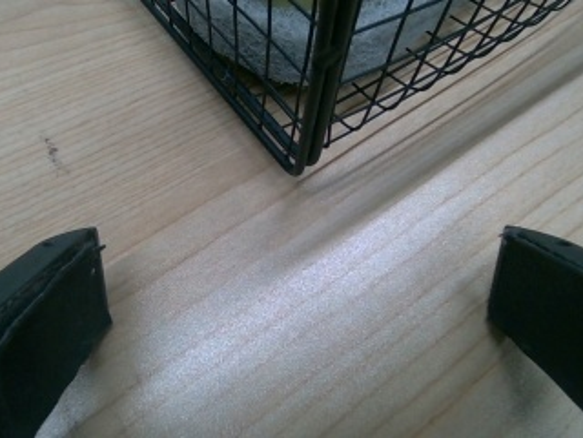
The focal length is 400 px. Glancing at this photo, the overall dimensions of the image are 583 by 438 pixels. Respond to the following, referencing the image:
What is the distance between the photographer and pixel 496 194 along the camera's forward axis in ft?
0.392

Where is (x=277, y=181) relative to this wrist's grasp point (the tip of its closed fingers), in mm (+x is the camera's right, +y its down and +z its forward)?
(-3, -18, 2)

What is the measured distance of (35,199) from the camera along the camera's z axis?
0.352 ft

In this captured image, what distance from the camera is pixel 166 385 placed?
0.089 metres

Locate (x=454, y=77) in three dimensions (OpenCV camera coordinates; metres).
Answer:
(0.055, -0.048, 0.140)

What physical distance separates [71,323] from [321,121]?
6.4cm

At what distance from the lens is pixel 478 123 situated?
0.430ft

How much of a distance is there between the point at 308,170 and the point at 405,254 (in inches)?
1.42

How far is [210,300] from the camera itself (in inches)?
3.89

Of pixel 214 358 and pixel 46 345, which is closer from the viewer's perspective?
pixel 46 345

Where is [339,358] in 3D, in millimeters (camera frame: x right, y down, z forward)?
(11, 33, 95)

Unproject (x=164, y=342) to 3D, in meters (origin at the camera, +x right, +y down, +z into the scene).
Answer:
(-0.031, 0.030, 0.093)

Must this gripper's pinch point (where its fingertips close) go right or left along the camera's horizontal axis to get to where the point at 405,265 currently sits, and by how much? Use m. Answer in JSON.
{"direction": "right", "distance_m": 0.031}

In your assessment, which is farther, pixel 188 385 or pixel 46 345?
pixel 188 385

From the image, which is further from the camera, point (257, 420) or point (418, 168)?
point (418, 168)

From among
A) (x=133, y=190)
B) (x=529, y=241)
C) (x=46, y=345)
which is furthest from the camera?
(x=133, y=190)

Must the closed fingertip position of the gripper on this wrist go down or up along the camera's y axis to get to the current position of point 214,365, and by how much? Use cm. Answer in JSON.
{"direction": "down", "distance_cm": 2.7}

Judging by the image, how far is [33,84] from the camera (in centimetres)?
12.6

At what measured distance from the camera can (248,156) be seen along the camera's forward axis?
0.392ft

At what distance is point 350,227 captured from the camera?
0.365 ft

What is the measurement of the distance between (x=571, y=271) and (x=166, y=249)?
88mm

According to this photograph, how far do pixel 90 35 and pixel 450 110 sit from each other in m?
0.129

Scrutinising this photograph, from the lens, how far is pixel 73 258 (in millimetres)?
68

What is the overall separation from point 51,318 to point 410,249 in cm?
8.6

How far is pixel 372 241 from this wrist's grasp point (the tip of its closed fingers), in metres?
0.023

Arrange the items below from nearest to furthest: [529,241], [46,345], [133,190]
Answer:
1. [46,345]
2. [529,241]
3. [133,190]

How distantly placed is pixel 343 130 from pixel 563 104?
7.4 centimetres
